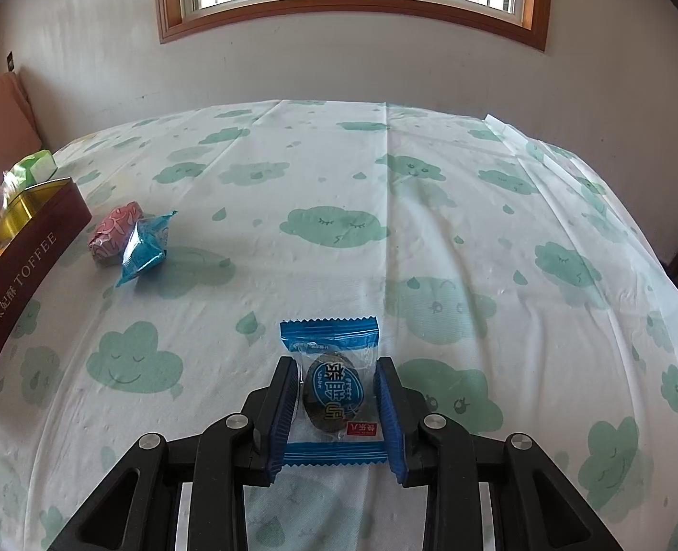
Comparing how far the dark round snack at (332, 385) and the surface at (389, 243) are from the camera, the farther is the surface at (389, 243).
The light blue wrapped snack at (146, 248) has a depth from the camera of 0.155 m.
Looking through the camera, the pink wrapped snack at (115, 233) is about 0.167 m away.
